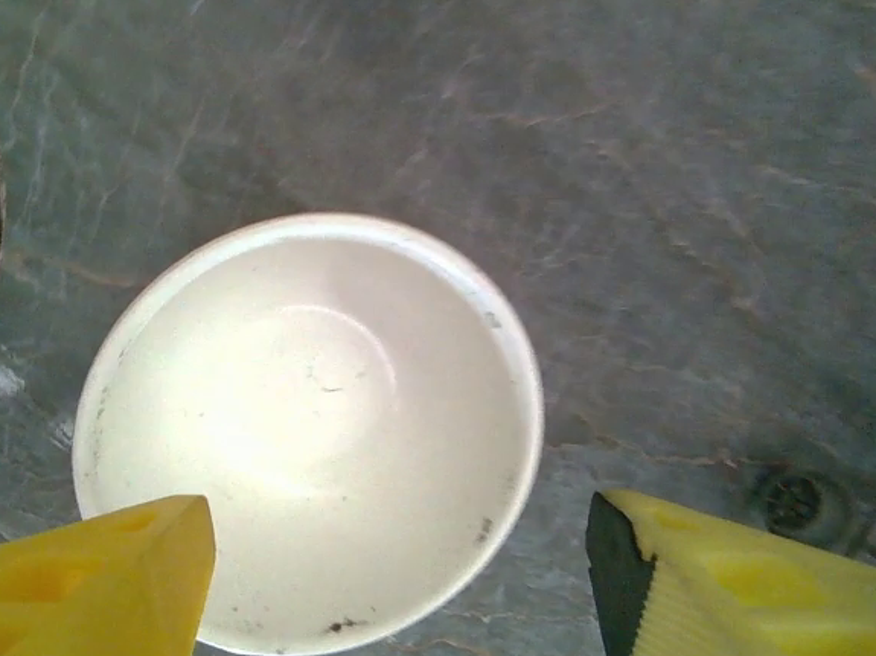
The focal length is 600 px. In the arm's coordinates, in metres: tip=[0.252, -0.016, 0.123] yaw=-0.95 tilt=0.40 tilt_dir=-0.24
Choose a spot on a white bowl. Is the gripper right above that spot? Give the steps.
White bowl: pixel (325, 373)
Going straight down, the gripper lands at: (302, 357)
Error right in the picture ≈ 0.007 m
Error up in the picture ≈ -0.006 m
Picture right, in the arm's axes = (cos(yaw), sin(yaw)) = (cos(-0.95), sin(-0.95)) = (0.582, -0.813)
Picture up, in the arm's axes = (-sin(yaw), cos(yaw)) = (0.813, 0.582)
Move = error right · picture right + error up · picture up = 0.007 · (0.582, -0.813) + (-0.006) · (0.813, 0.582) = (-0.001, -0.009) m
New position = tip + move = (0.252, -0.016) + (-0.001, -0.009) = (0.251, -0.025) m
Length of the move = √((-0.001)² + (-0.009)²) = 0.009 m
Lined up (within 0.02 m)? 0.009 < 0.02, so yes
